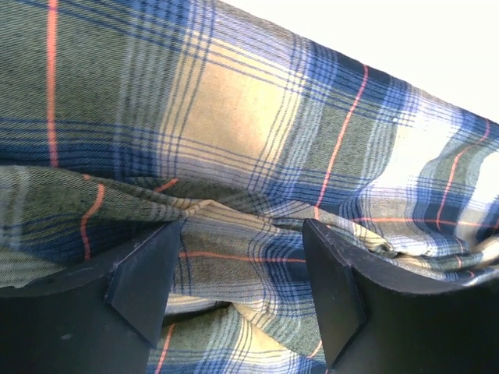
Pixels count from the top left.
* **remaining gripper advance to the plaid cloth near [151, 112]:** 0.026m
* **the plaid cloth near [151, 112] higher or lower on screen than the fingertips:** higher
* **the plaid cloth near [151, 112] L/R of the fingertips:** left
